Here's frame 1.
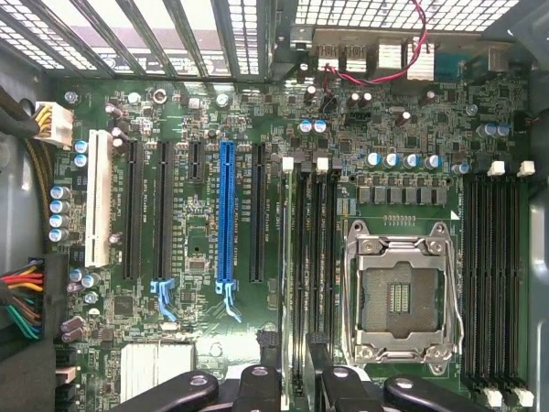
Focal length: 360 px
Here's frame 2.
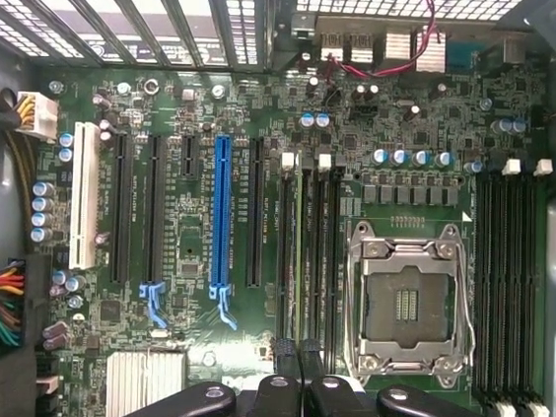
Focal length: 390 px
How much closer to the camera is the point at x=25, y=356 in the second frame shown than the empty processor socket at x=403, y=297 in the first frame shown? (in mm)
35
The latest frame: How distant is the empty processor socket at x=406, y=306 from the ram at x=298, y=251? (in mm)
77
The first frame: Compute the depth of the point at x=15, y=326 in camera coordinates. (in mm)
212
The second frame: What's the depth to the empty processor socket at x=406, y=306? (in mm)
243
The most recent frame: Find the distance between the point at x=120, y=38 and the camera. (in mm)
204
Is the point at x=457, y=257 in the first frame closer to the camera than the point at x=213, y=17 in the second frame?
No.
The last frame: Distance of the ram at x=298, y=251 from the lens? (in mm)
238
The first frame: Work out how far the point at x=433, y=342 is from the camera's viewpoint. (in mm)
238
